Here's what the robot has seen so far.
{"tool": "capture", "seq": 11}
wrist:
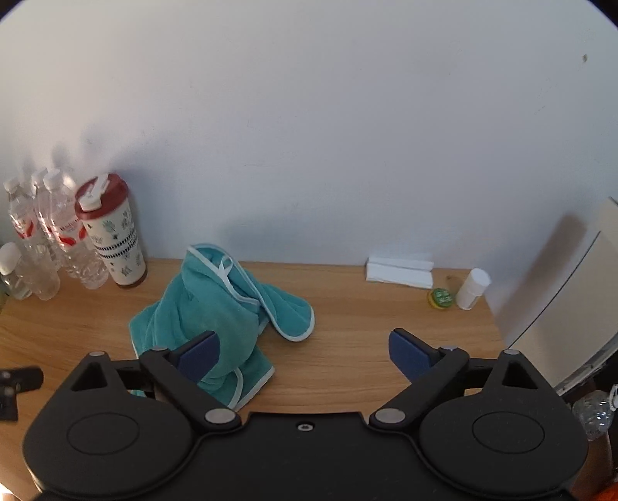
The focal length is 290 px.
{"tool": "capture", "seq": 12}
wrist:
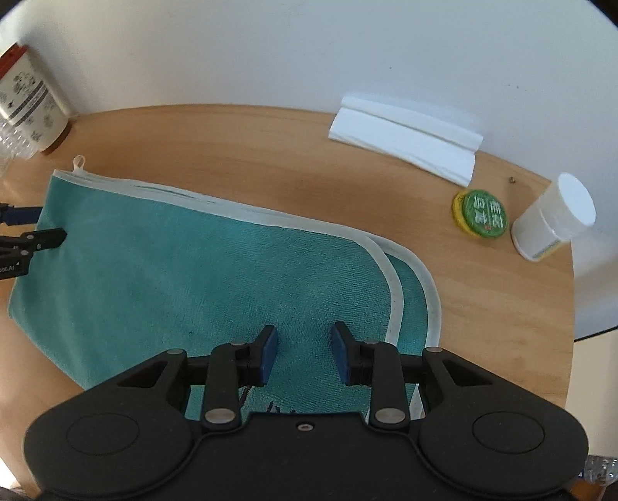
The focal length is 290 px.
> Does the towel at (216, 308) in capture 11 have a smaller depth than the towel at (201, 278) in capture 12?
No
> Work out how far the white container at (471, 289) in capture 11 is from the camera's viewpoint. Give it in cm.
41.3 centimetres
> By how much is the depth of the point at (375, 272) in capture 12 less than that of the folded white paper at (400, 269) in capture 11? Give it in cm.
30.3 centimetres
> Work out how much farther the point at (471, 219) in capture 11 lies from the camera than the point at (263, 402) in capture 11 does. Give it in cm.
11.3 centimetres
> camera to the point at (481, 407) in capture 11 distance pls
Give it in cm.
5.4 centimetres
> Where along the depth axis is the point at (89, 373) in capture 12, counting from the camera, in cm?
16.2 centimetres
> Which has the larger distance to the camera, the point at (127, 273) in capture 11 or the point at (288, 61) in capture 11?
The point at (127, 273) in capture 11
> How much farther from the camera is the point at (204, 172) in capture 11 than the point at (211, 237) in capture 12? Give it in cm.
15.6 centimetres
